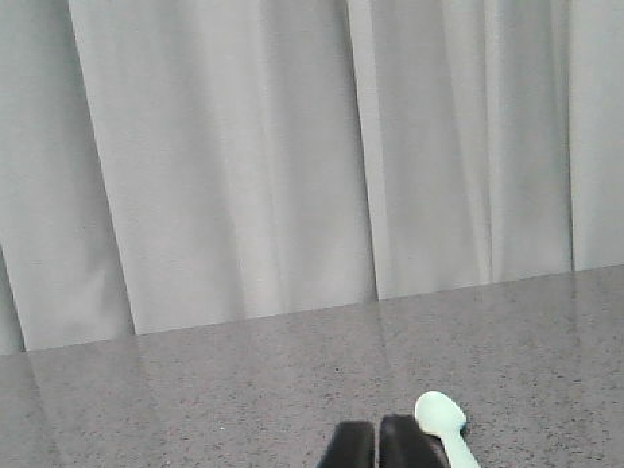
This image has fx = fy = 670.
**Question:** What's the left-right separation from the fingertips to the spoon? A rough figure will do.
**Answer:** Right 0.05m.

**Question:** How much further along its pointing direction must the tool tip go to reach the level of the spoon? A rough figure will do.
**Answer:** 0.27m.

